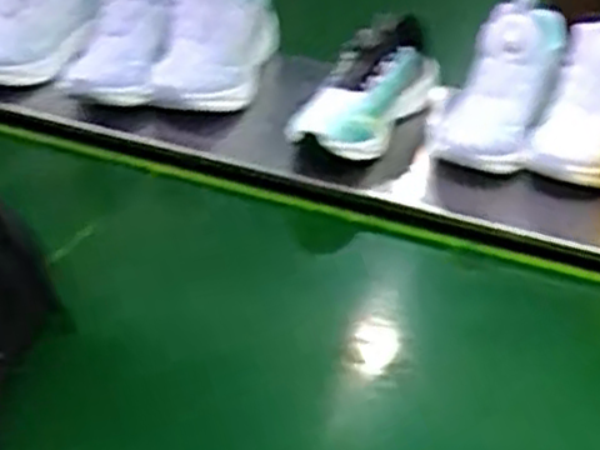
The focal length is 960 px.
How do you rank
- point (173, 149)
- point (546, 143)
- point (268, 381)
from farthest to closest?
point (173, 149) → point (546, 143) → point (268, 381)

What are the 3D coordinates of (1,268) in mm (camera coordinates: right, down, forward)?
(-237, 34, 778)

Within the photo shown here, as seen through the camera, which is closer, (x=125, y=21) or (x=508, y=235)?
(x=508, y=235)

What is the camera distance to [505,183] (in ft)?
3.06

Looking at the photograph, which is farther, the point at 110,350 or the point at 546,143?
the point at 546,143

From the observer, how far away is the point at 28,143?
1.06 metres

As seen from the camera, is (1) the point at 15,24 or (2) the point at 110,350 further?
(1) the point at 15,24

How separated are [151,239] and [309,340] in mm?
196

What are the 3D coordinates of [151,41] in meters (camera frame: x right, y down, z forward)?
(-0.157, -0.195, 1.033)

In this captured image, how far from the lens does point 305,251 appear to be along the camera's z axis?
35.62 inches

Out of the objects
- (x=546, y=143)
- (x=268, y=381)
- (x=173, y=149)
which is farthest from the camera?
(x=173, y=149)

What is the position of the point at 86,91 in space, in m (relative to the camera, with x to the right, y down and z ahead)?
(-0.220, -0.137, 1.007)

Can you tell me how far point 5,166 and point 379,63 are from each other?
447 millimetres

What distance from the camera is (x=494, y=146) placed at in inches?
35.93

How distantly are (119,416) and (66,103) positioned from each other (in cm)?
39.7

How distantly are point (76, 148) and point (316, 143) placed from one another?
0.926ft

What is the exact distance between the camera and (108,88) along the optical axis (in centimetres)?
100.2

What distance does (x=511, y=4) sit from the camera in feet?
3.07

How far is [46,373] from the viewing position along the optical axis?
2.516ft

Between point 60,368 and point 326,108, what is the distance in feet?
1.17

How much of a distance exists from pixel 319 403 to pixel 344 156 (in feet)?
0.88

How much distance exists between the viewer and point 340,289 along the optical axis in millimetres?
874

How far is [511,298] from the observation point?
0.85 m
